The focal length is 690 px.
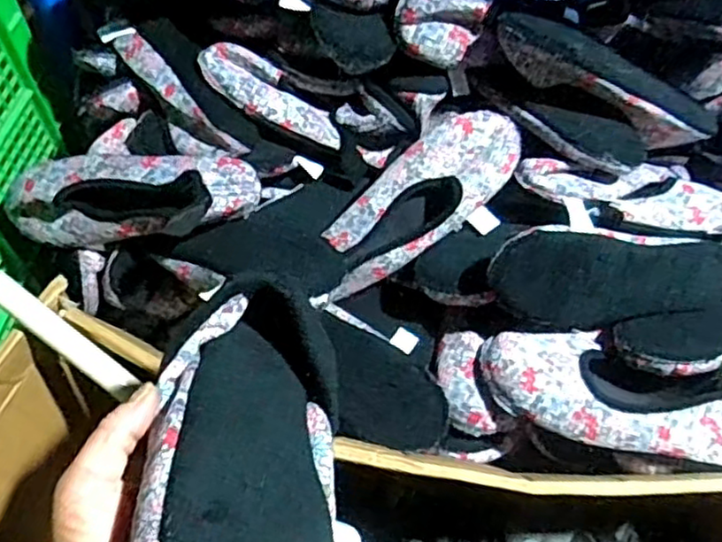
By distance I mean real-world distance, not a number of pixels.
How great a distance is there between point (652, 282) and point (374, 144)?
0.337 metres

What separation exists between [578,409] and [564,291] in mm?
106

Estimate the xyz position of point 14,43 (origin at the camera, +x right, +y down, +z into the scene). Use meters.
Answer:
(-0.373, -0.245, 0.752)

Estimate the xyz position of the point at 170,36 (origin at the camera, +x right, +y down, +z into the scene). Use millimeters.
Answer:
(-213, -262, 778)

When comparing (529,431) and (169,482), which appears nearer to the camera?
(169,482)

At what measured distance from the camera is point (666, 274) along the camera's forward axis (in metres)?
0.662

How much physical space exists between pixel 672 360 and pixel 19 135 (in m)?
0.733

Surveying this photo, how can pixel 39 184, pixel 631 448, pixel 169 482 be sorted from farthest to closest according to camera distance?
pixel 39 184
pixel 631 448
pixel 169 482

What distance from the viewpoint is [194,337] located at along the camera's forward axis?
386 mm

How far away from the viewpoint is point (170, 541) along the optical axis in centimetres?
26.7

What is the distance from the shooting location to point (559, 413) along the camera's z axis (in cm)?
61.4

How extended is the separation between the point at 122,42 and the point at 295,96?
0.190m

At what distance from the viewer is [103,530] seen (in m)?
0.309

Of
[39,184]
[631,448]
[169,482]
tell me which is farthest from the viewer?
[39,184]

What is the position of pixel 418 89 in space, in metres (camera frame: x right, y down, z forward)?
(0.062, -0.197, 0.751)

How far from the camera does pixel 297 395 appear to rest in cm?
39.5

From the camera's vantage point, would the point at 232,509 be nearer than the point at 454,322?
Yes

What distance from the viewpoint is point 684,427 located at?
0.619m

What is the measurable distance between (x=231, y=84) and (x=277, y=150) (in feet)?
0.278

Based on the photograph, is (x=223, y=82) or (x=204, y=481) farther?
(x=223, y=82)

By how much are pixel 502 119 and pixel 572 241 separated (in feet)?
0.515

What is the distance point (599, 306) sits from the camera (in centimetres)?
65.0

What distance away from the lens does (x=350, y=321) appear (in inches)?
26.13
